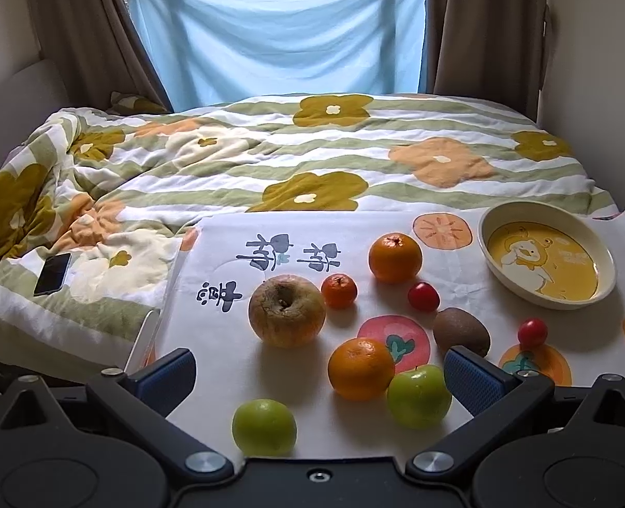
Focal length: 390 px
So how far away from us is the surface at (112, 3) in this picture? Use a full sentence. The estimated depth of the surface at (112, 3) from the camera is 1.227 m.
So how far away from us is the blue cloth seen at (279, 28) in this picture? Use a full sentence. The estimated depth of the blue cloth seen at (279, 28) from the camera is 1.478 m.
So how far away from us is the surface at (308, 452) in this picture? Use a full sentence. The estimated depth of the surface at (308, 452) from the camera is 0.297 m.
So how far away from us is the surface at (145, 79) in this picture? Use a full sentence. The estimated depth of the surface at (145, 79) from the camera is 1.534 m.
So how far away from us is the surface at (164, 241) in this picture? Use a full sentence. The estimated depth of the surface at (164, 241) from the camera is 0.841 m.
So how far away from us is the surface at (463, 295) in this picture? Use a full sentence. The estimated depth of the surface at (463, 295) from the camera is 0.417 m.
